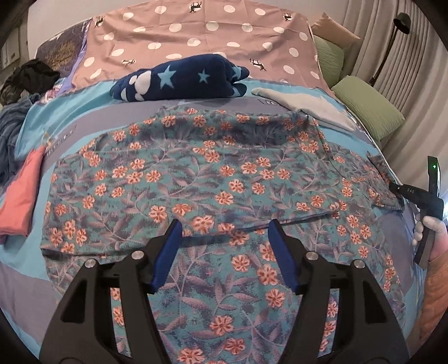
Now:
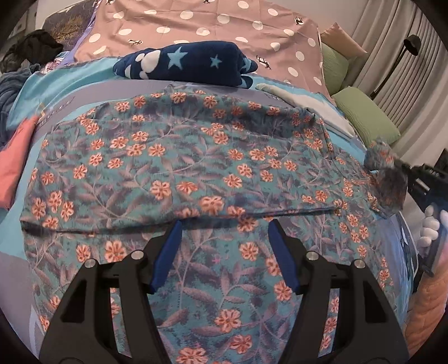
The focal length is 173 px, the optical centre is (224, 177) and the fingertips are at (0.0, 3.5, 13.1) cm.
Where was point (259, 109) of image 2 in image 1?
[248, 121]
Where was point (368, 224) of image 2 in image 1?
[370, 223]
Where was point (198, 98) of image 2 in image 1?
[187, 120]
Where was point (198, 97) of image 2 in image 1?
[187, 118]
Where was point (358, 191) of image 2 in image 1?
[358, 190]
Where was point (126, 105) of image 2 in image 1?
[122, 135]
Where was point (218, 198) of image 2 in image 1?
[208, 217]
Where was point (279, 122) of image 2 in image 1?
[272, 130]
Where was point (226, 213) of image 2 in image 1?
[216, 230]
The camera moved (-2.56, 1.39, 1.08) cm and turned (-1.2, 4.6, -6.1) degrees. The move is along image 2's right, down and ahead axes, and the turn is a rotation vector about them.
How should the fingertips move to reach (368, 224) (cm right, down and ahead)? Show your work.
In image 1: (370, 223)
Lens distortion: too large to triangulate
Estimated depth: about 17.8 cm
Right of the camera: about 21.1 cm
Down from the camera: about 6.9 cm
Offset = (right, down, depth) - fingertips = (21.1, 6.9, 17.8) - (0.0, 3.5, 13.1) = (21.1, 3.4, 4.7) cm
Would closing now pinch that exact spot? no
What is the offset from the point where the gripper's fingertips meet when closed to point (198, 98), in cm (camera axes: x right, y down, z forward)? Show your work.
In image 1: (187, 120)
Lens distortion: small
Corrected for the turn = (187, 120) rotated by (1.2, -4.6, 6.1) degrees = (179, 110)
Parallax in x = 179 - 198 = -19 px
Pixels from centre = 179 - 224 = -45 px
Depth = (focal length * move right - pixels from centre * move ahead) / parallax = (173 * (-2.56) - (-45) * 1.08) / (-19) = (-442.88 - (-48.6)) / (-19) = -394.28 / (-19) = 20.8 cm
Right of the camera: about -3.4 cm
Down from the camera: about -10.3 cm
Offset = (right, down, depth) - fingertips = (-3.4, -10.3, 20.8) - (0.0, 3.5, 13.1) = (-3.4, -13.8, 7.7) cm
Would closing now pinch that exact spot? no
